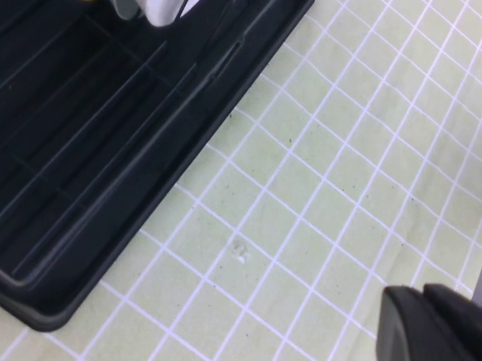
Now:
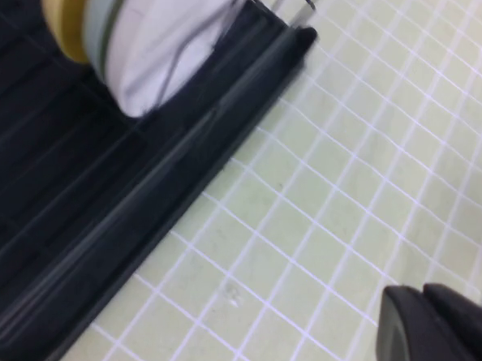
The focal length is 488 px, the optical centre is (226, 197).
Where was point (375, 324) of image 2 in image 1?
[380, 281]
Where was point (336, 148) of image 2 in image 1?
[346, 103]
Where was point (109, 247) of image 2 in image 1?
[116, 202]
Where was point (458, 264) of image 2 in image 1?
[464, 222]
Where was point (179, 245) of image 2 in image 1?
[186, 201]
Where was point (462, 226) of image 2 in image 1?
[469, 185]
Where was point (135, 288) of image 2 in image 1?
[143, 244]
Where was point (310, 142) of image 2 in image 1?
[320, 96]
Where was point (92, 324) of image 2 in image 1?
[101, 280]
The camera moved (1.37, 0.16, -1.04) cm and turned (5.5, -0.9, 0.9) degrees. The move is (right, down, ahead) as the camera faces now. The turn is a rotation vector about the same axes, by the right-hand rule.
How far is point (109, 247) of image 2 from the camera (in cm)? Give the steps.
In image 1: (116, 202)
Lens distortion: small
With the camera's turn undone = (116, 202) rotated by (-5.5, 0.9, -0.9) degrees = (124, 251)
Shift in x = 124 − 109 = 15 px
Pixels from centre = 124 − 226 = -102 px
Depth = (focal length × move right − pixels from centre × move ahead) ÷ shift = (488 × 1.37 − (-102) × (-1.04)) ÷ 15 = (668.56 − 106.08) ÷ 15 = 562.48 ÷ 15 = 37.5 cm
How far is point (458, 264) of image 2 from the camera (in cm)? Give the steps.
In image 1: (464, 222)
Lens distortion: small
With the camera's turn undone = (464, 222) rotated by (-5.5, 0.9, -0.9) degrees = (477, 266)
Shift in x = 477 − 458 = 19 px
Pixels from centre = 477 − 226 = 251 px
Depth = (focal length × move right − pixels from centre × move ahead) ÷ shift = (488 × 1.37 − 251 × (-1.04)) ÷ 19 = (668.56 − (-261.04)) ÷ 19 = 929.6 ÷ 19 = 48.9 cm
